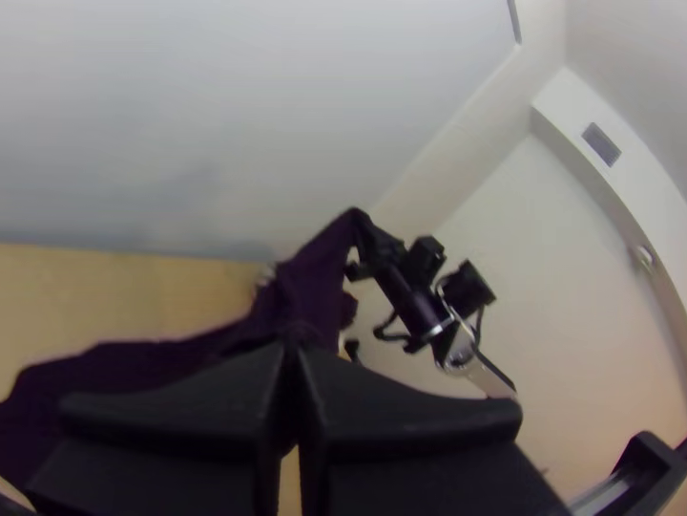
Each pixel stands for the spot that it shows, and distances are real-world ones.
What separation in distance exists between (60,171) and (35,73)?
0.668 feet

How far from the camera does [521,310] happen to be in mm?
1317

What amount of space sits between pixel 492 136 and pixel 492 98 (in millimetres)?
246

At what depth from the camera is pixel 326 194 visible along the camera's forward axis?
0.997m

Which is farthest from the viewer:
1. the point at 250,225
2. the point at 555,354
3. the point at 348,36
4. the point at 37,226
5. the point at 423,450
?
the point at 555,354

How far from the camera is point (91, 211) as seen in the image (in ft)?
1.709

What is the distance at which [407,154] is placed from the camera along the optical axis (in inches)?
42.93

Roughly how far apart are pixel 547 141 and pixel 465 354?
134.3cm

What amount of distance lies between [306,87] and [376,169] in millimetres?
449

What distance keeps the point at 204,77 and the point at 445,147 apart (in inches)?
36.05

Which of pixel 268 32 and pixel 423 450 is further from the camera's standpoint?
pixel 268 32

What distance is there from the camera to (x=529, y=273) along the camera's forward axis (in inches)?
52.00

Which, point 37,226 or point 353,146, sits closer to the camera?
point 37,226

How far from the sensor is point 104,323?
19.82 inches

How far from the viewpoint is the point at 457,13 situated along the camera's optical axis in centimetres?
68.4

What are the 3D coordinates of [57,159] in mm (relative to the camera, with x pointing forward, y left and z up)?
(395, 489, 182)

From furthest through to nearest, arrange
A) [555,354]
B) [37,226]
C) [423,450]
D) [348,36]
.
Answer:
[555,354], [348,36], [37,226], [423,450]

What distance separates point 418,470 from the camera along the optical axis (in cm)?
3.9

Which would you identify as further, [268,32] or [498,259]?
[498,259]

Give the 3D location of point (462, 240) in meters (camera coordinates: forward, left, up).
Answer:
(1.504, -0.570, 0.084)

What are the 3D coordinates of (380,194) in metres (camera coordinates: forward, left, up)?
(1.194, -0.138, 0.231)

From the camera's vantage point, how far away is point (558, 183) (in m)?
1.271

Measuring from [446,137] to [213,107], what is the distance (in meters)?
0.846
